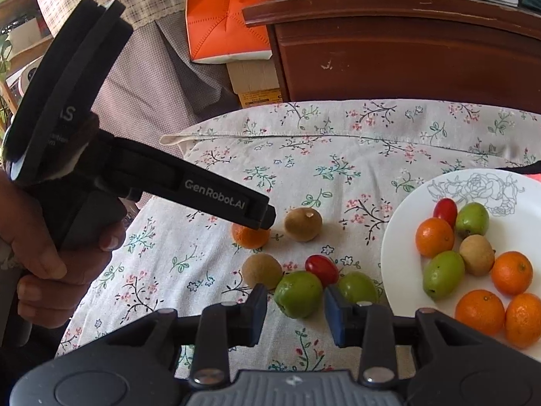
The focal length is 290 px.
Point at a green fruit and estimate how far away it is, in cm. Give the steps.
Location: (298, 294)
Opposite edges: (281, 311), (316, 277)
Apparent size = √((316 − 281)² + (311 − 277)²) = 49 px
Real size ≈ 3.2 cm
Distance from the camera = focal length × real size / apparent size = 290 × 3.2 / 49 = 18.9 cm
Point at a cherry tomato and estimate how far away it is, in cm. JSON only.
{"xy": [317, 264], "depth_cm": 20.2}
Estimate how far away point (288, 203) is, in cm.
27.5
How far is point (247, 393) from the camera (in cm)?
5.1
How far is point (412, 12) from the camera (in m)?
0.235
